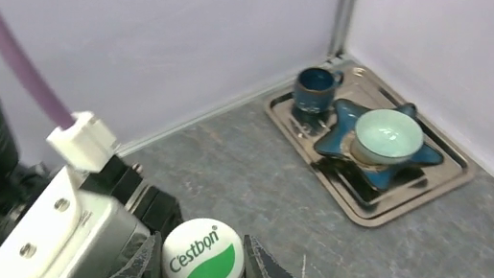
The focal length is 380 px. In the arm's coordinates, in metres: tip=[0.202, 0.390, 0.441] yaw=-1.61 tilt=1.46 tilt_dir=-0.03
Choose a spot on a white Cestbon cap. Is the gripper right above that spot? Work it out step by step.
White Cestbon cap: pixel (203, 257)
Going straight down, the gripper lands at: (205, 243)
Offset right in the picture ≈ 0.000 m
Offset up in the picture ≈ -0.010 m
Picture right, in the arm's axes = (cos(yaw), sin(yaw)) = (cos(-1.61), sin(-1.61)) = (-0.039, -0.999)
Picture up, in the arm's axes = (-sin(yaw), cos(yaw)) = (0.999, -0.039)
Move = offset right · picture right + offset up · picture up = 0.000 · (-0.039, -0.999) + (-0.010) · (0.999, -0.039) = (-0.010, 0.000) m
New position = tip + move = (0.202, 0.390) + (-0.010, 0.000) = (0.192, 0.390) m
Length of the move = √((-0.010)² + 0.000²) = 0.010 m
Lined up (within 0.02 m)? 0.010 < 0.02, so yes
